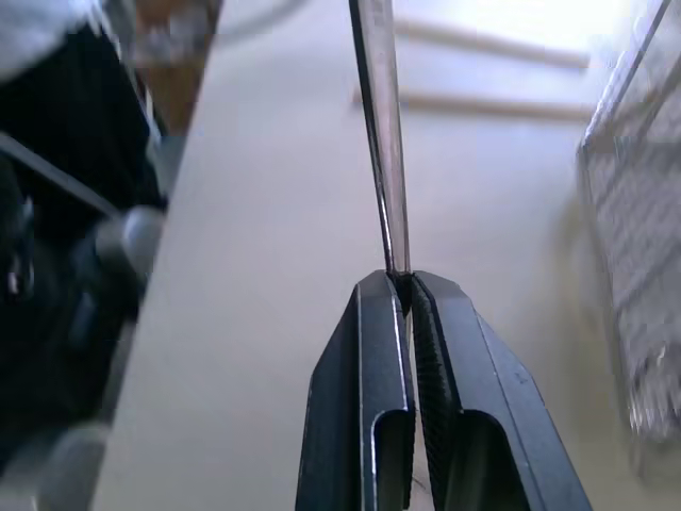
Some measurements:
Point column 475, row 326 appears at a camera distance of 7.2 cm.
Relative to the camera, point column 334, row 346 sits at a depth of 7.2 cm.
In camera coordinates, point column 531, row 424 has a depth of 5.9 cm.
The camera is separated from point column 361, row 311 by 7.7 cm.
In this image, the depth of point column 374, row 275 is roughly 9.1 cm.
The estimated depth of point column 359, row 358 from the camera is 6.7 cm.
